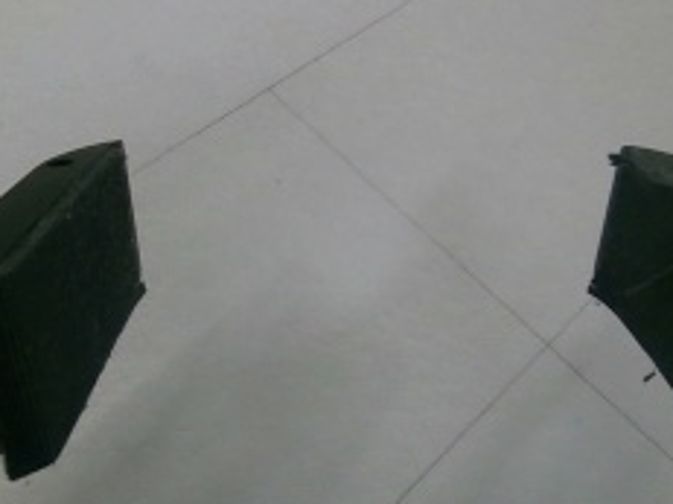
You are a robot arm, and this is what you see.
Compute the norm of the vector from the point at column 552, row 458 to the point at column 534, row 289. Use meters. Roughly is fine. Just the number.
0.04

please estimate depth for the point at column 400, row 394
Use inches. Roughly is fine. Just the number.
5

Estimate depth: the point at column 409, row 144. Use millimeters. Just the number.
158

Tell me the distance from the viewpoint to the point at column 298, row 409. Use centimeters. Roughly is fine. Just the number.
12

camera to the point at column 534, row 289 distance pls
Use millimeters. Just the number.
141

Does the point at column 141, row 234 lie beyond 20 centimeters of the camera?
no

